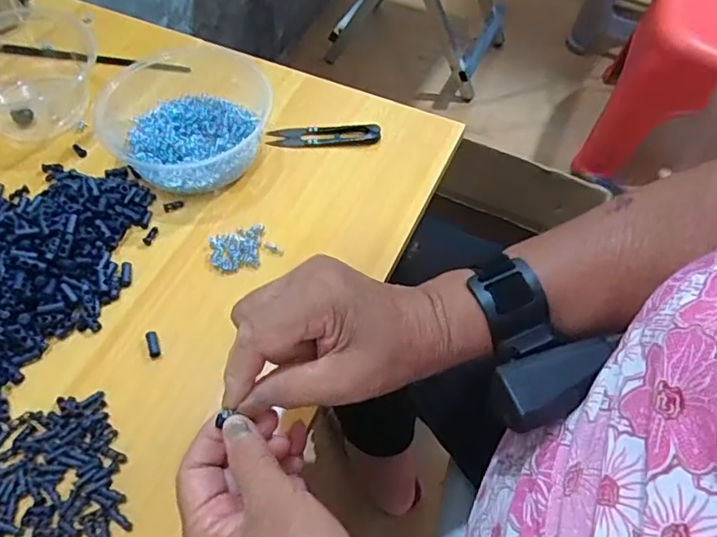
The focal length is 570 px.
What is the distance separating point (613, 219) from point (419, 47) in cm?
112.6

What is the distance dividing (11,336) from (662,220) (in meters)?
0.42

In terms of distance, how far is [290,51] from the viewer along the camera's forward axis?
136.4 cm

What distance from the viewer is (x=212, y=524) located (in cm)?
27.5

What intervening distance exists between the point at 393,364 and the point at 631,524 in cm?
12.5

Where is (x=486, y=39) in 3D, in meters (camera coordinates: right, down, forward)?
(0.297, -0.535, 1.322)

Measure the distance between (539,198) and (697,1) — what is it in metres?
0.58

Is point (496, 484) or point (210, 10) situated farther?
point (210, 10)

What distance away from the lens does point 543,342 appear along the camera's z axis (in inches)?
12.45

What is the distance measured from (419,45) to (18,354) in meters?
1.17

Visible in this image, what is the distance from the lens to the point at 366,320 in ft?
0.94

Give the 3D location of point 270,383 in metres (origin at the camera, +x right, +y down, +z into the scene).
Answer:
(-0.044, 0.058, 0.288)

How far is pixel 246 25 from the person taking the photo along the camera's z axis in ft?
3.73

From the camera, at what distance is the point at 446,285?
0.33 metres

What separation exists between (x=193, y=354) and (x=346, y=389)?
16.4cm

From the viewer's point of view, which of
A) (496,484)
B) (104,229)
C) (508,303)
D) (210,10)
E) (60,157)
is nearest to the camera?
(508,303)

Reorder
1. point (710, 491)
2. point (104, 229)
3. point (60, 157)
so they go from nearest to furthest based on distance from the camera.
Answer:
point (710, 491) < point (104, 229) < point (60, 157)

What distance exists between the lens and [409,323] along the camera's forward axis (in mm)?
298

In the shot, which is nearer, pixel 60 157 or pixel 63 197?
pixel 63 197

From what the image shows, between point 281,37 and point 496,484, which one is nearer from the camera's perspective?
point 496,484

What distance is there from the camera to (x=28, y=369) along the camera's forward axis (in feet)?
1.31

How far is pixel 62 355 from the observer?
40.5cm

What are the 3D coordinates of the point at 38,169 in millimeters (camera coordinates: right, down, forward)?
(-279, -86, 495)
